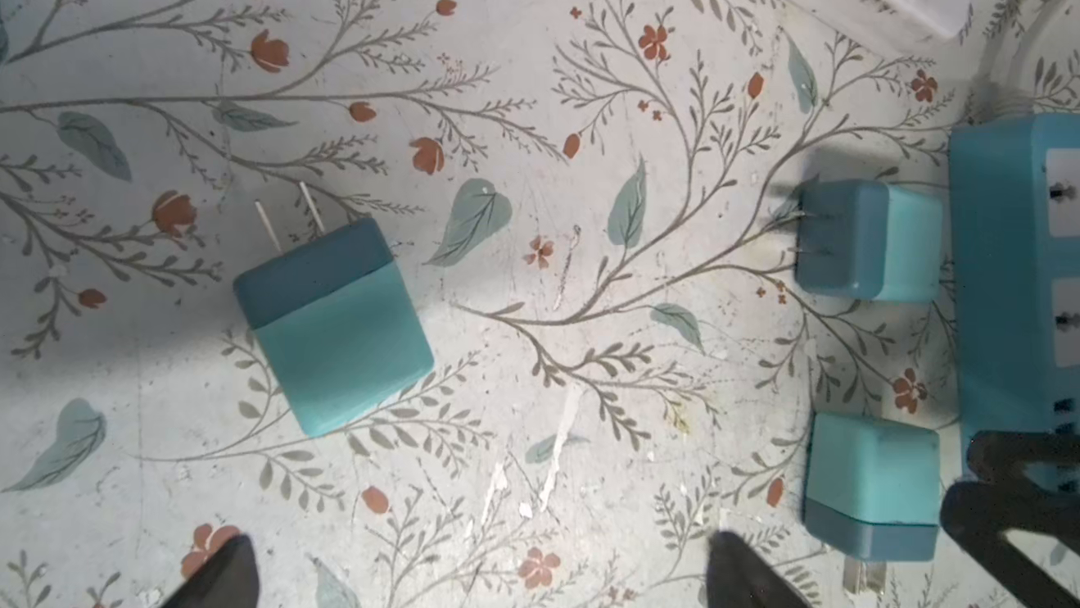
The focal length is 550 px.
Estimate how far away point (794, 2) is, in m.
0.224
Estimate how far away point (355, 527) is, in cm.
17.4
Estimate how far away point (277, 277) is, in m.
0.144
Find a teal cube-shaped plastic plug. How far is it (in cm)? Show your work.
Position in the image: (330, 326)
Endpoints: (268, 362), (407, 292)
Apparent span = √((407 − 268)² + (362 − 292)²) = 156 px
Real span ≈ 4.0 cm
Distance = focal length × real span ÷ apparent span = 550 × 4.0 ÷ 156 = 14.1 cm
